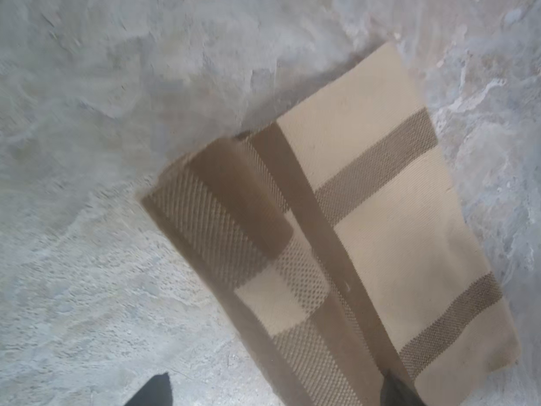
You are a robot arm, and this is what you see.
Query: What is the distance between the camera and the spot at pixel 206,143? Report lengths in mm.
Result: It's about 197mm away.
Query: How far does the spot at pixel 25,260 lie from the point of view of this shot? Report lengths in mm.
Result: It's about 162mm away.
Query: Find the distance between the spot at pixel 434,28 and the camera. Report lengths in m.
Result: Roughly 0.270m.
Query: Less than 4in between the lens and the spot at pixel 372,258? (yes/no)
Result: No
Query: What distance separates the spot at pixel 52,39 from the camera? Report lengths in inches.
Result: 6.8in.
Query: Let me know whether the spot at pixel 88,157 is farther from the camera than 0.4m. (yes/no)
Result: No
